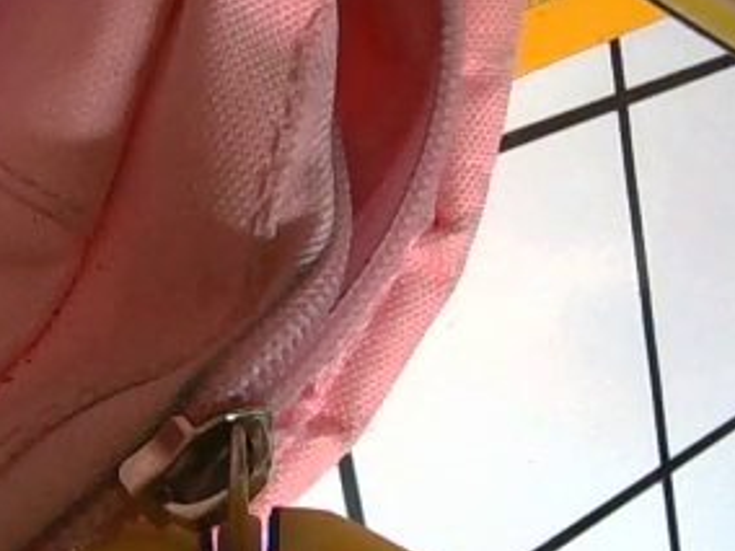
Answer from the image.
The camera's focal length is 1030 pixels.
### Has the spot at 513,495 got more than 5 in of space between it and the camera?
Yes

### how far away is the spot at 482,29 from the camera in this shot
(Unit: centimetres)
It's roughly 12.2 cm from the lens.

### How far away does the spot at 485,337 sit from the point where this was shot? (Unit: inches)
Maybe 9.2 in.

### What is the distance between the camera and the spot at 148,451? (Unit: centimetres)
That's 10.6 cm.

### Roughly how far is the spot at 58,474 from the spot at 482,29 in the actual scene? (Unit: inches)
Close to 2.8 in.

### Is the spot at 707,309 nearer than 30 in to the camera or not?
Yes

